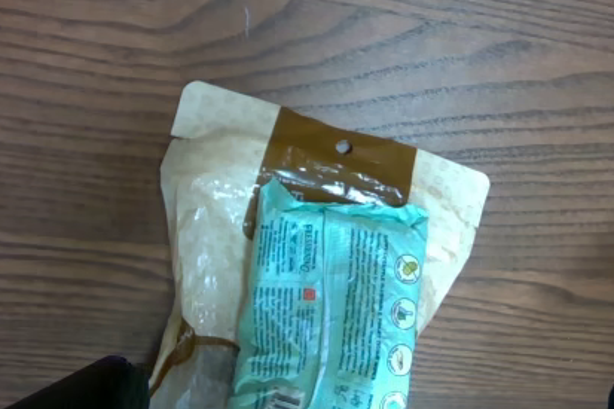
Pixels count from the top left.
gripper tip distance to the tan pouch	140 millimeters.
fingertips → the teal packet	108 millimeters.
